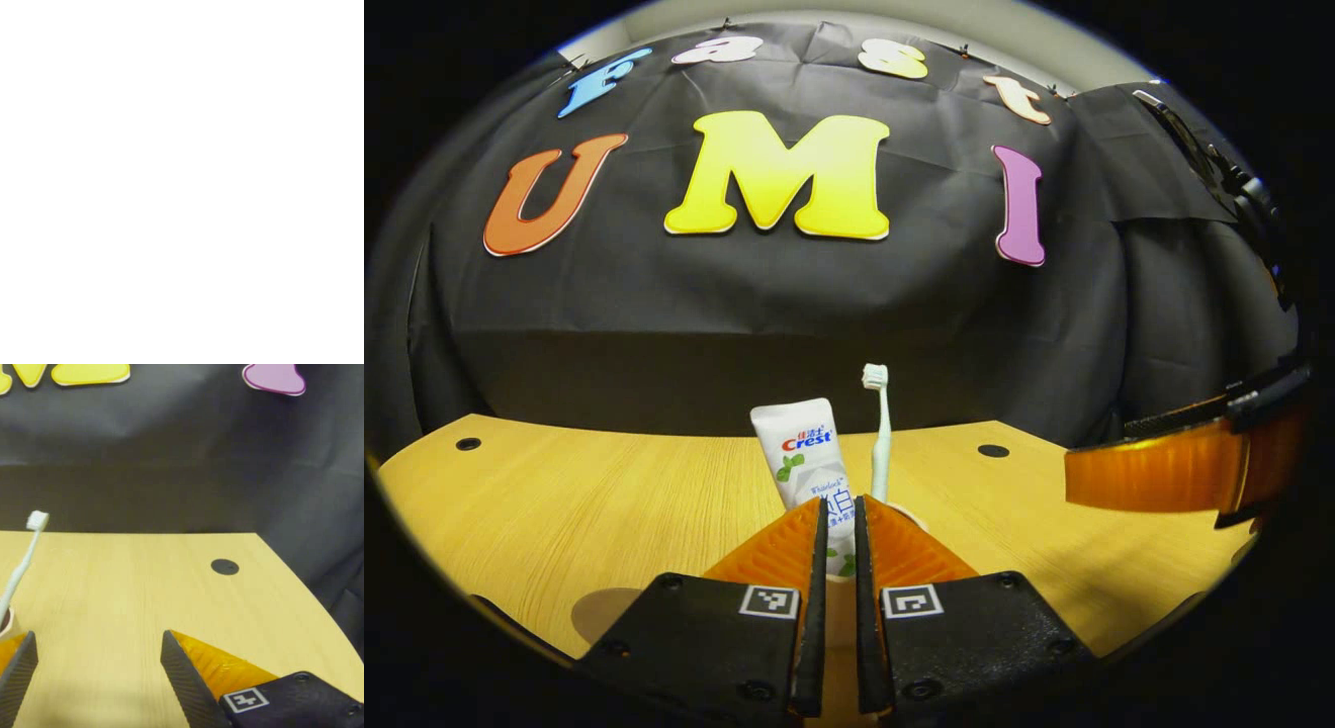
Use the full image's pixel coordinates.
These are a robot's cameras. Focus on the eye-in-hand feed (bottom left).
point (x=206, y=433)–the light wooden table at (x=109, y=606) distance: 15.2 in
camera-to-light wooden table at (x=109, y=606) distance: 14.0 in
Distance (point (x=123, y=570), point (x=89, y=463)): 9.4 in
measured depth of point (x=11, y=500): 18.3 in
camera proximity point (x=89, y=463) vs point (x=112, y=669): Point (x=112, y=669)
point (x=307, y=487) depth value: 21.9 in
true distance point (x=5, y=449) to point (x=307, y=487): 26.4 in
